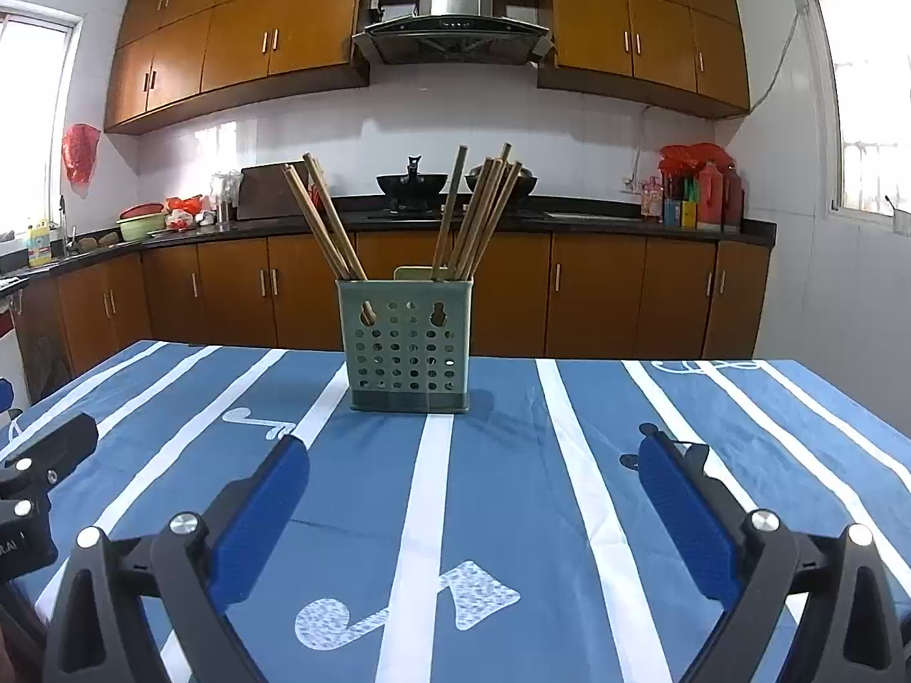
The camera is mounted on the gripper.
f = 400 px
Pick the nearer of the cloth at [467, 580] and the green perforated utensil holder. the cloth
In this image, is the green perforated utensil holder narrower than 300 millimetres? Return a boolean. true
